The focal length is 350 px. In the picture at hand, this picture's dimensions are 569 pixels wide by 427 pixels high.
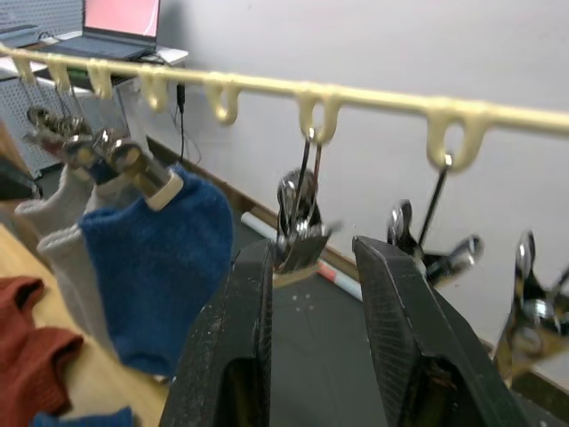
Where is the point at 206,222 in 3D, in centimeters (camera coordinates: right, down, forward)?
(-4.8, 0.7, 21.1)

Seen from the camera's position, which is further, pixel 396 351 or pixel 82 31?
pixel 82 31

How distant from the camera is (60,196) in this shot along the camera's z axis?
21.5 centimetres

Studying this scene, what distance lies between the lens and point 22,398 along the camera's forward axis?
0.888 ft

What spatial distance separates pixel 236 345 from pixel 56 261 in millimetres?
197

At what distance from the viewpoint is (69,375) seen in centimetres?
31.0

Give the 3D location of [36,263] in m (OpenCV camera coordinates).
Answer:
(-0.279, 0.059, 0.386)

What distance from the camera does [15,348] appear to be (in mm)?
292

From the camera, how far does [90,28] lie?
3.937 ft

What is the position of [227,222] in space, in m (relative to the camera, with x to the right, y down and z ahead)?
(-0.037, 0.007, 0.220)

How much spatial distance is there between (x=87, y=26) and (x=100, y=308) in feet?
4.37

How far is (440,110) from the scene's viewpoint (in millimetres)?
92

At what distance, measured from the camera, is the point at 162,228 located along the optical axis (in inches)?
7.89

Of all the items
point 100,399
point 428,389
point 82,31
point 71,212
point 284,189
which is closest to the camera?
point 428,389

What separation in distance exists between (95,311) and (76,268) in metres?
0.04

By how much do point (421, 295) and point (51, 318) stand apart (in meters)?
0.37

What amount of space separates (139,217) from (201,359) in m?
0.15

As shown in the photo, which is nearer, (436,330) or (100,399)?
(436,330)

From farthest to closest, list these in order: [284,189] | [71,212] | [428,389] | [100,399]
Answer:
[100,399]
[71,212]
[284,189]
[428,389]

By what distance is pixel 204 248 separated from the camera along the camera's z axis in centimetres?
21.4

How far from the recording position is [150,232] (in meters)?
0.20

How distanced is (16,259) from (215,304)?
0.44 meters

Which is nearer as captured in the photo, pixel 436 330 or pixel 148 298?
pixel 436 330
